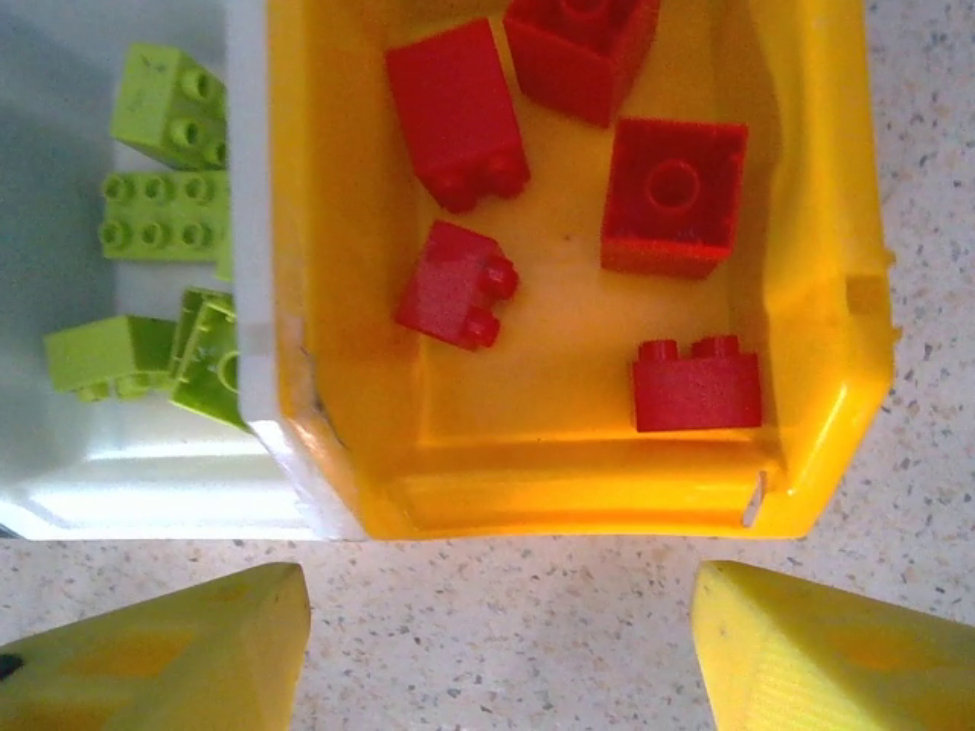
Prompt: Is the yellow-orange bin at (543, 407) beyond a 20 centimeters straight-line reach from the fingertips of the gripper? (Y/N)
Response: N

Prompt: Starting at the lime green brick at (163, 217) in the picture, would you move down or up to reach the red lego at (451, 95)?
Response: up

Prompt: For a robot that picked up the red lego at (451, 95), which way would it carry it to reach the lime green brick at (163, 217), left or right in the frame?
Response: left

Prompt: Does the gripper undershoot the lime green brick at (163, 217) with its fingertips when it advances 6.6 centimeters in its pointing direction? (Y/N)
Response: Y

